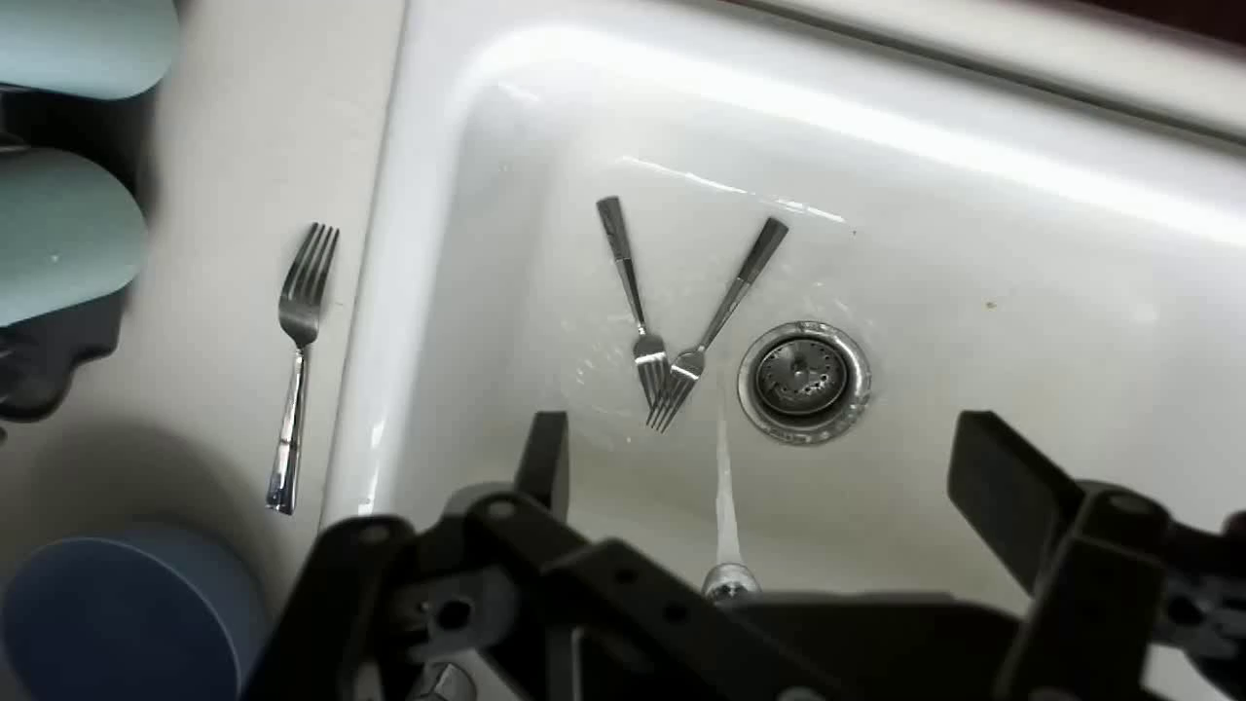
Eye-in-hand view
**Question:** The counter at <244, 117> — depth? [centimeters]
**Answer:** 42.5

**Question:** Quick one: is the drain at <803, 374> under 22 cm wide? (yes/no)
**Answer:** yes

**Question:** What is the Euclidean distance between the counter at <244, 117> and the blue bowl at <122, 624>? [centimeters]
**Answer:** 38.8

